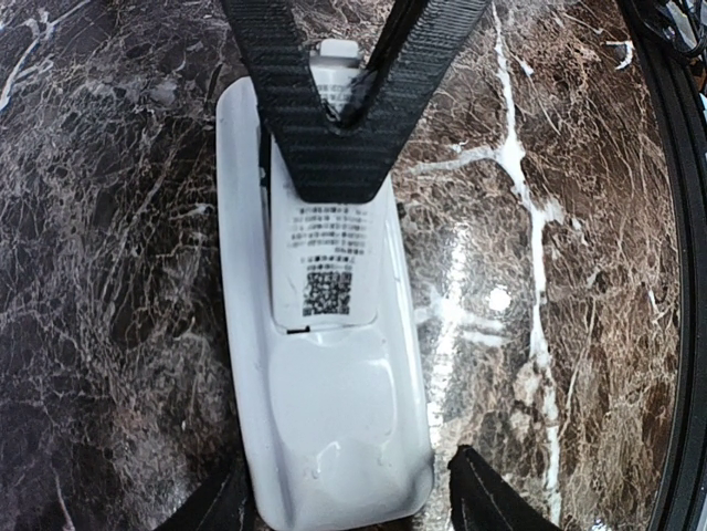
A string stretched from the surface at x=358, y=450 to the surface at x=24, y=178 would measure 14.4 cm.
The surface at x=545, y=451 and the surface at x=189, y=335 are 12.4 cm apart.
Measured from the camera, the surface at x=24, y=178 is 10.2 cm away.
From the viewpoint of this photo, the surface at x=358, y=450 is 8.3 cm away.
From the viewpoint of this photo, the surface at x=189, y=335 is 10.2 cm away.
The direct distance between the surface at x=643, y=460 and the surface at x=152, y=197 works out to 21.9 cm.
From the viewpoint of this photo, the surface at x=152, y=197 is 10.9 cm away.
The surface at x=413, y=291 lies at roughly 11.5 cm from the camera.
